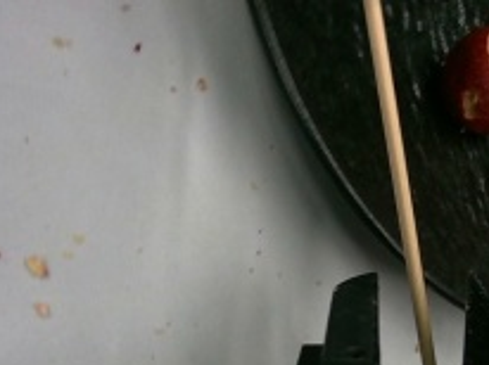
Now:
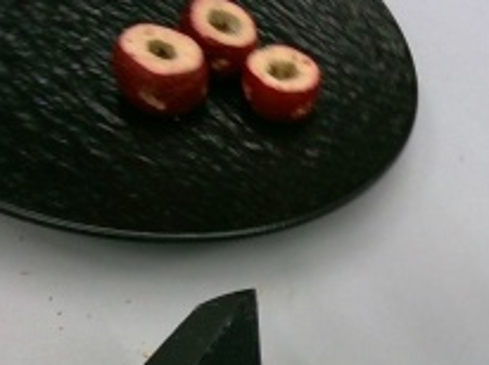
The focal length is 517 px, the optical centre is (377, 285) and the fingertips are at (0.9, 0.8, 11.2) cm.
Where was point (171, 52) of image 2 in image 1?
out of view
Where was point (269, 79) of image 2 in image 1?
out of view
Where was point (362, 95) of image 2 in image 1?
out of view
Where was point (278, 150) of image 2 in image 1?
out of view
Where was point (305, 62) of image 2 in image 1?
out of view
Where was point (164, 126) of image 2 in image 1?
[450, 131]
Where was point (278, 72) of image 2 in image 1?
out of view
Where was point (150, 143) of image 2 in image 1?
[433, 140]
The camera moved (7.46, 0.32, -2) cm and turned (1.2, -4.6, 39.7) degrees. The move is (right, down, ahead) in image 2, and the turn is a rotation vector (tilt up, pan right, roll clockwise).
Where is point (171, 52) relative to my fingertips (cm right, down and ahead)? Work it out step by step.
Match in image 1: out of view, so can't triangulate
Depth ≈ 17.8 cm
Right of the camera = (x - centre x) * depth / focal length = (171 - 377) * 17.8 / 517 = -7.1 cm
Down from the camera = (y - centre y) * depth / focal length = (52 - 285) * 17.8 / 517 = -8.0 cm
Offset = (right, down, depth) - fingertips = (-7.1, -8.0, 17.8) - (0.9, 0.8, 11.2) = (-8.0, -8.8, 6.6) cm
Is that point where the fingertips would close? no
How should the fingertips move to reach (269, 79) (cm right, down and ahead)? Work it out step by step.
Match in image 1: out of view, so can't triangulate
Depth ≈ 18.5 cm
Right of the camera = (x - centre x) * depth / focal length = (269 - 377) * 18.5 / 517 = -3.9 cm
Down from the camera = (y - centre y) * depth / focal length = (79 - 285) * 18.5 / 517 = -7.4 cm
Offset = (right, down, depth) - fingertips = (-3.9, -7.4, 18.5) - (0.9, 0.8, 11.2) = (-4.8, -8.2, 7.3) cm
Is that point where the fingertips would close? no
